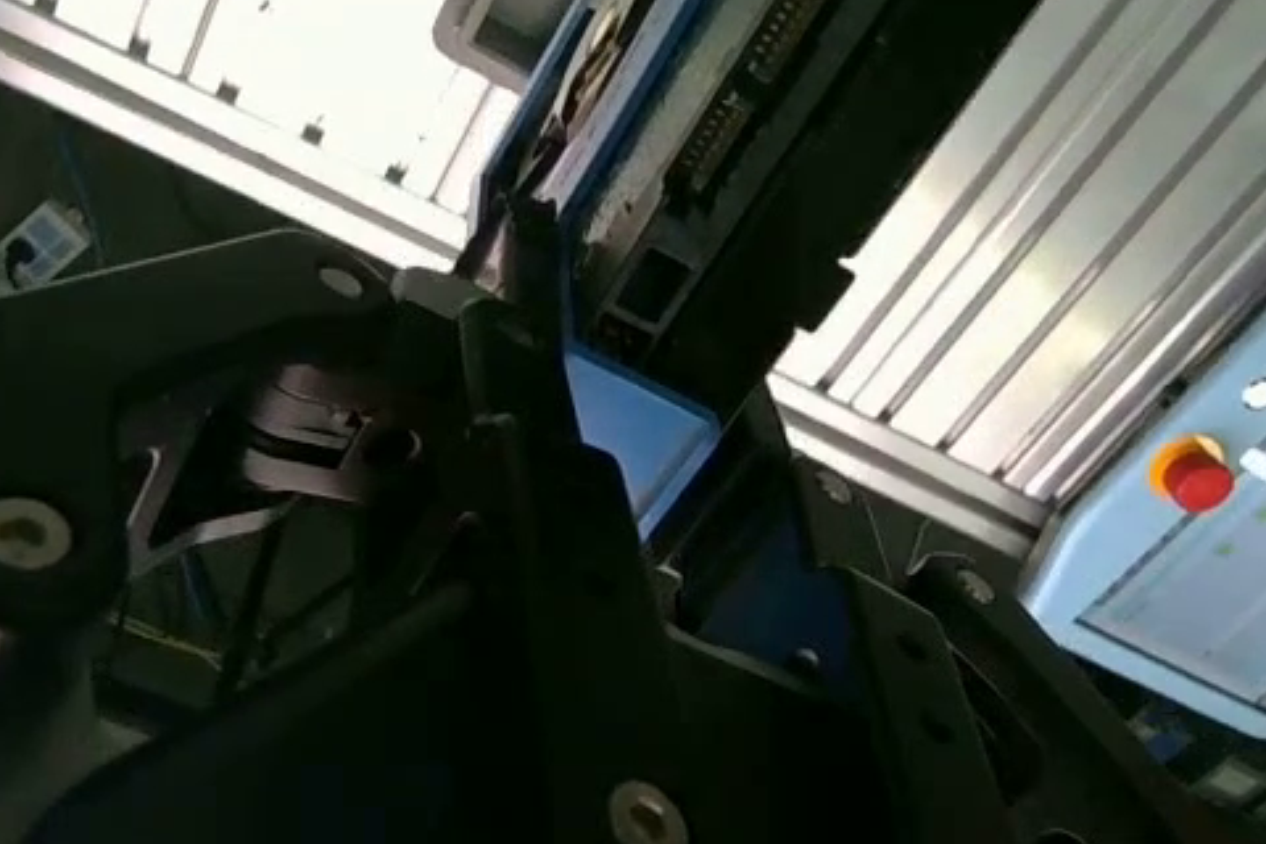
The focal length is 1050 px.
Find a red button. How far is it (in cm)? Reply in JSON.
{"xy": [1196, 478], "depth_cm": 50.4}
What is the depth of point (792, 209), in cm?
11.1
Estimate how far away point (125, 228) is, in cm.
135.4
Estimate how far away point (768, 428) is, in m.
0.14
